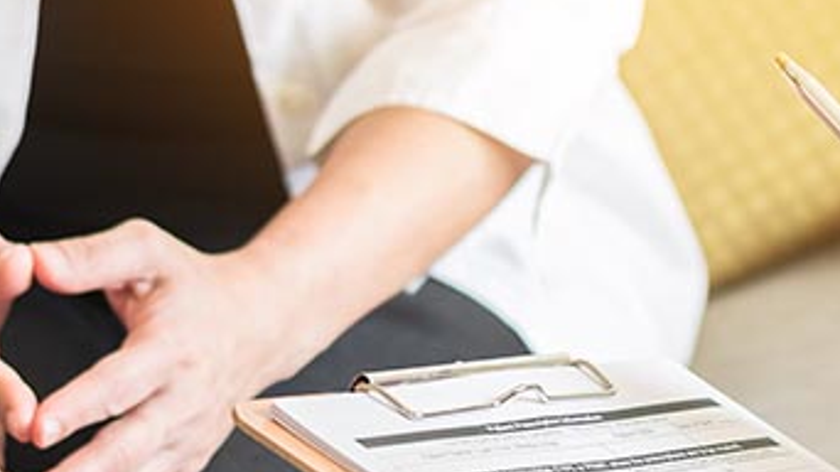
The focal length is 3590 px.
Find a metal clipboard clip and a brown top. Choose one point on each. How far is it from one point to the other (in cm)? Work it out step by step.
Metal clipboard clip: pixel (482, 369), depth ~ 142.1 cm
Brown top: pixel (136, 15), depth ~ 183.4 cm
Offset in the image plane ~ 24.4 cm
Depth offset = 183.4 - 142.1 = 41.3 cm
Straight-line distance = sqrt(offset in the image plane**2 + depth offset**2) = sqrt(24.4**2 + 41.3**2) = 48.0 cm
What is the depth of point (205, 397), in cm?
157.8
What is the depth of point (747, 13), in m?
2.09
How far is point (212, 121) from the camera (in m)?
1.86
